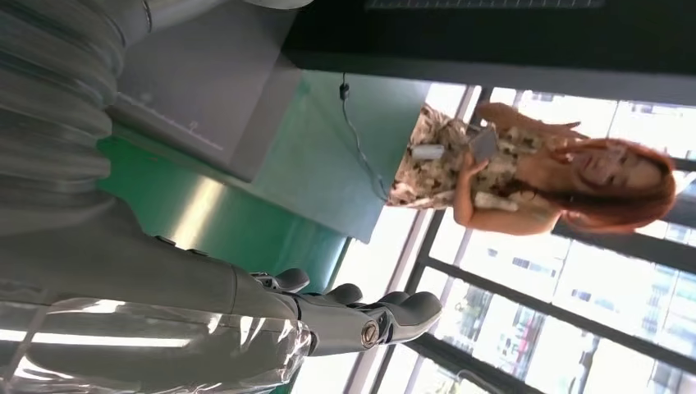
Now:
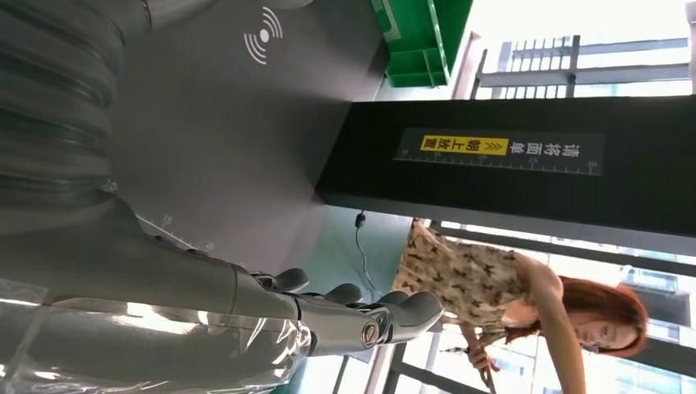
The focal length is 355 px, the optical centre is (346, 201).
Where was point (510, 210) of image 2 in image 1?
[477, 60]
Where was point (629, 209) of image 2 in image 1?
[620, 51]
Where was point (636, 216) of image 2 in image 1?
[627, 59]
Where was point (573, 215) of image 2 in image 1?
[549, 62]
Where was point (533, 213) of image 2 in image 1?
[504, 63]
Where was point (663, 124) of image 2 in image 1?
out of view
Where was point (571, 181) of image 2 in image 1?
[559, 20]
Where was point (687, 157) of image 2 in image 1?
out of view
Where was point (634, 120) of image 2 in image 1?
out of view
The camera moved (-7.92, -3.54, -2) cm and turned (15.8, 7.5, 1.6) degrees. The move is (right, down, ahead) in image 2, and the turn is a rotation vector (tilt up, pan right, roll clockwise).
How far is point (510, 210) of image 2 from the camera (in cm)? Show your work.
Same point in image 1: (477, 60)
Lens distortion: small
Corrected for the turn = (477, 60) rotated by (-15.8, -7.5, -1.6) degrees = (417, 165)
Shift in x = 417 - 510 = -93 px
Pixels from centre = 417 - 346 = 71 px
Depth = (focal length × move right - pixels from centre × move ahead) / shift = (355 × (-7.92) - 71 × (-2)) / (-93) = (-2811.6 - (-142)) / (-93) = -2669.6 / (-93) = 28.7 cm
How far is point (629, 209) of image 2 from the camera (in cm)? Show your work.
Same point in image 1: (620, 51)
Lens distortion: small
Corrected for the turn = (620, 51) rotated by (-15.8, -7.5, -1.6) degrees = (534, 158)
Shift in x = 534 - 629 = -95 px
Pixels from centre = 534 - 346 = 188 px
Depth = (focal length × move right - pixels from centre × move ahead) / shift = (355 × (-7.92) - 188 × (-2)) / (-95) = (-2811.6 - (-376)) / (-95) = -2435.6 / (-95) = 25.6 cm
